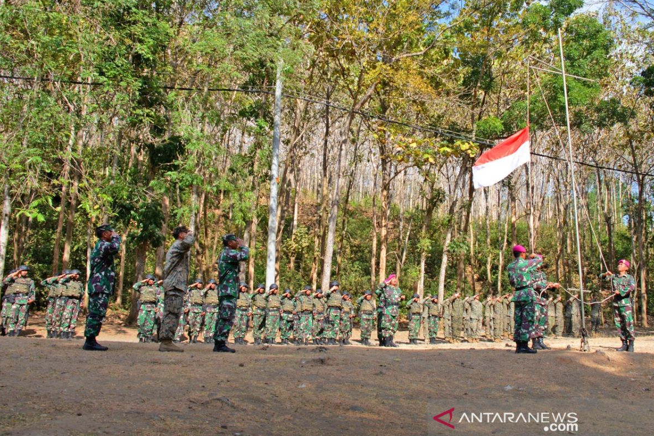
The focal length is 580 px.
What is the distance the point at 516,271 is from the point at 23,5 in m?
12.9

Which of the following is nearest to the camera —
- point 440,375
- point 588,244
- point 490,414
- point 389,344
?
point 490,414

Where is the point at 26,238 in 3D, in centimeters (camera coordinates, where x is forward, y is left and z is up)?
(2505, 1308, -88)

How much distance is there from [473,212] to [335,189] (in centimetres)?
2262

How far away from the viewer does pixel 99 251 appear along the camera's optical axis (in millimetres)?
7250

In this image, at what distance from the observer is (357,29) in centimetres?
1943

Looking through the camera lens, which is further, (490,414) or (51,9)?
(51,9)

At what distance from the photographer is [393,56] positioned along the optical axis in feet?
67.3

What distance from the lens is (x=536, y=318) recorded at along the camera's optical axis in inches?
357

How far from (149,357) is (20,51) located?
38.0 feet

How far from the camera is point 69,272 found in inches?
552

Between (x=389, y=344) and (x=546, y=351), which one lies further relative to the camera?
(x=389, y=344)

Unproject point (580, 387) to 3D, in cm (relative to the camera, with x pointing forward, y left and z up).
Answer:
(646, -286, -191)

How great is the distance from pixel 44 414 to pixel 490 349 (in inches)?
309

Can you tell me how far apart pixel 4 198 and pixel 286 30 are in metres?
9.63

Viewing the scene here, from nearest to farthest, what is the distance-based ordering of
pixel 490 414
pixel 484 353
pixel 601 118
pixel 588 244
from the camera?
pixel 490 414 < pixel 484 353 < pixel 601 118 < pixel 588 244

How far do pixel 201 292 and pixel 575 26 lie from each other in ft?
51.7

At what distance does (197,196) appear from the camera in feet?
72.7

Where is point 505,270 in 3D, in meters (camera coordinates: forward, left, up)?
(38.02, -11.79, -3.48)

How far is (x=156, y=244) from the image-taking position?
57.1 ft

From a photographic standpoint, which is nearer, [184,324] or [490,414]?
[490,414]

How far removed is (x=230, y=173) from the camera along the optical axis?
18.4 m

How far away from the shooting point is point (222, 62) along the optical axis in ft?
54.3
